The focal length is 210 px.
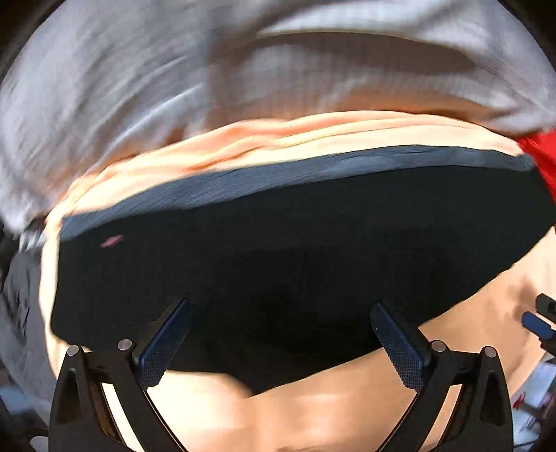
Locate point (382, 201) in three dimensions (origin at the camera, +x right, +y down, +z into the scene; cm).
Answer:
(10.6, -3.6, 20.1)

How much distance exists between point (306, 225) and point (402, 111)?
0.694 feet

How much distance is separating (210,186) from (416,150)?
24.4cm

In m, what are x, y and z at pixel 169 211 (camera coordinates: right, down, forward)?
(-0.124, -0.028, 0.219)

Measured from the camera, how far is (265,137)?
217 millimetres

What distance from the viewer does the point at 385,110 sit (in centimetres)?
21.5

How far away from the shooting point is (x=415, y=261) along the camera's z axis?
0.184m

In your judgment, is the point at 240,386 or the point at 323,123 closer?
the point at 240,386

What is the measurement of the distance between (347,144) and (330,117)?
3.9 centimetres

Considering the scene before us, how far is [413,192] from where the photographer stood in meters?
0.199

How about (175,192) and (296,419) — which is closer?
(296,419)

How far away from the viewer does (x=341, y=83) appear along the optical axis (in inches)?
7.35

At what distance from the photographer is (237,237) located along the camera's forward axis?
205mm

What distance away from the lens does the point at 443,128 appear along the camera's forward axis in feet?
0.655

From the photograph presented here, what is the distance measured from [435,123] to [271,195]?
0.805ft

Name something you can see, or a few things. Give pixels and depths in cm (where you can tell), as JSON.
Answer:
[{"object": "peach sheet", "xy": [313, 410]}, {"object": "pants", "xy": [278, 250], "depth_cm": 19.9}, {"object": "crumpled white quilt", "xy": [138, 87], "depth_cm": 14.4}, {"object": "ribbed blue waistband", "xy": [295, 170], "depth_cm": 21.6}]

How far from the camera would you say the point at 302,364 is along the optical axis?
0.169m
